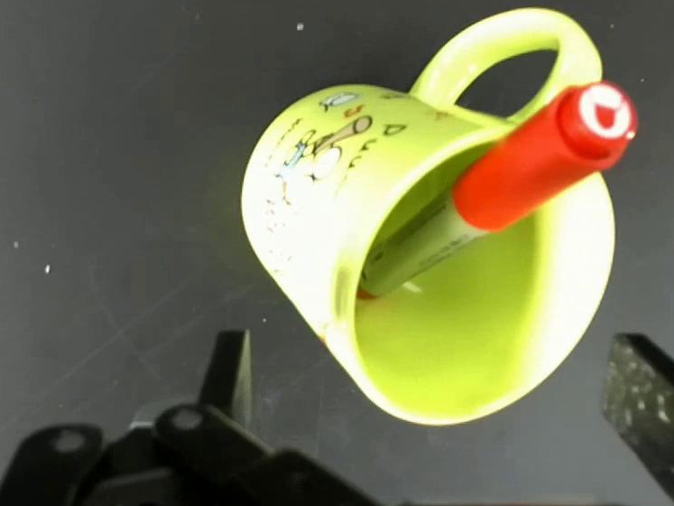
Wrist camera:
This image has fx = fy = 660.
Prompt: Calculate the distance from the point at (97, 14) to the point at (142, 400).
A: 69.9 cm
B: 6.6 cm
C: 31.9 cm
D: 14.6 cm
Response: D

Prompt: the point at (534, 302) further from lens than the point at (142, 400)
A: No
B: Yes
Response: A

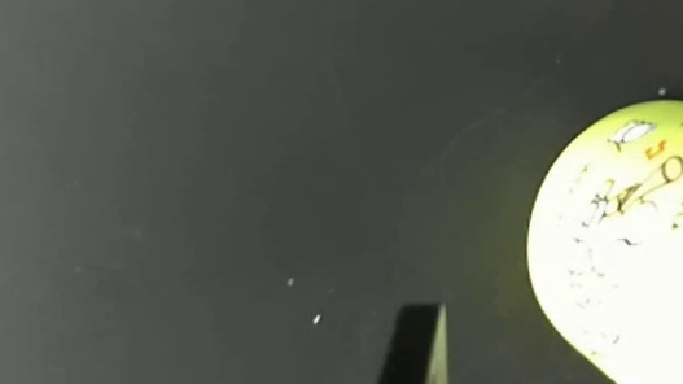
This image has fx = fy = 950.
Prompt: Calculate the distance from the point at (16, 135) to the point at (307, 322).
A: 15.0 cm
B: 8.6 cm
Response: B

